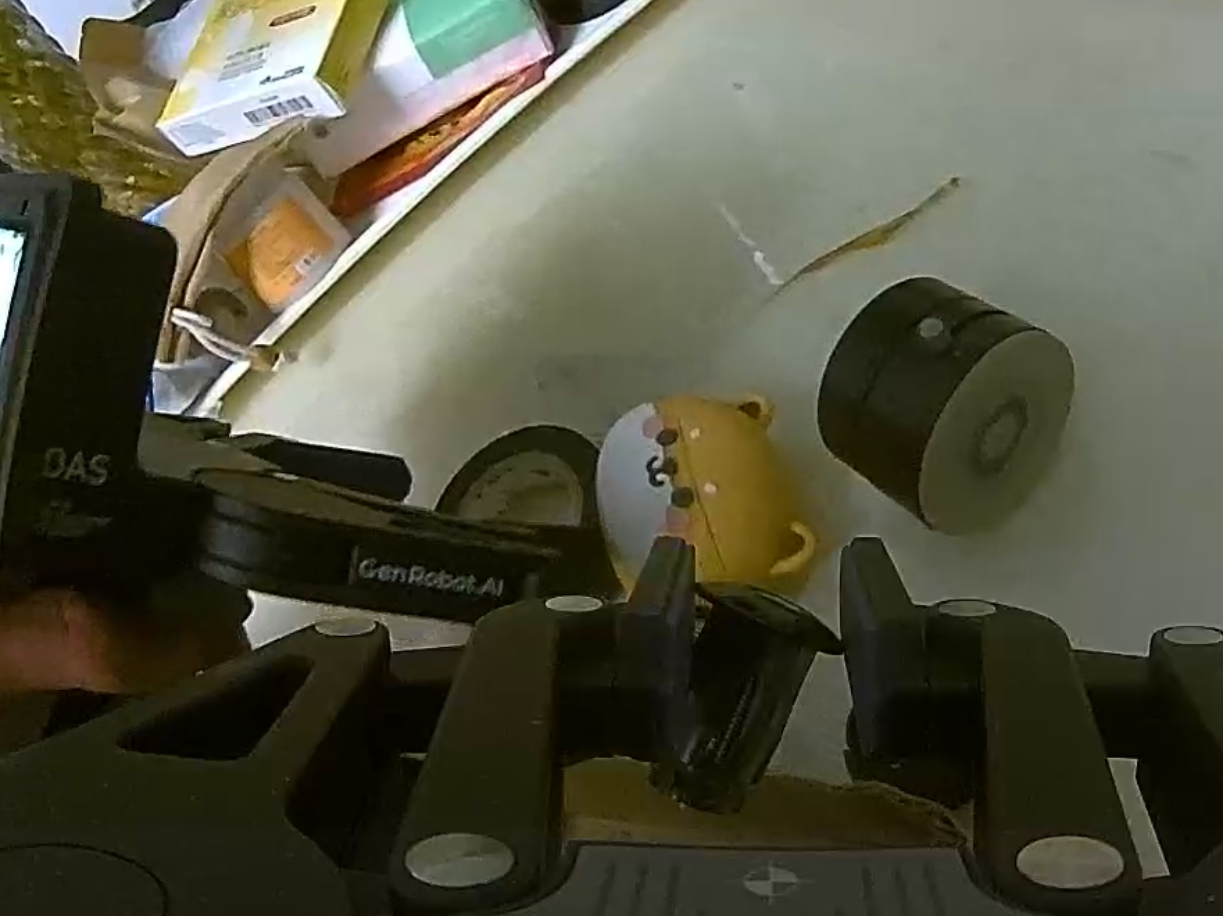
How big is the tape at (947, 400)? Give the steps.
Physical size ~ 5.4 cm
Edges: (895, 500), (992, 305)
Size in pixels = sqrt((992 - 895)**2 + (500 - 305)**2) = 218 px
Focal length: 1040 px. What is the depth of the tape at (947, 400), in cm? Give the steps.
Depth = focal length * physical size / size in pixels = 1040 * 5.4 / 218 = 25.8 cm
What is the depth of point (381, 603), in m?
0.214
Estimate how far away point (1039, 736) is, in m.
0.072
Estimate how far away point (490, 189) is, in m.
0.467
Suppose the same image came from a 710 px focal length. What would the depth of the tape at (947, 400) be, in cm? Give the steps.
Depth = focal length * physical size / size in pixels = 710 * 5.4 / 218 = 17.6 cm
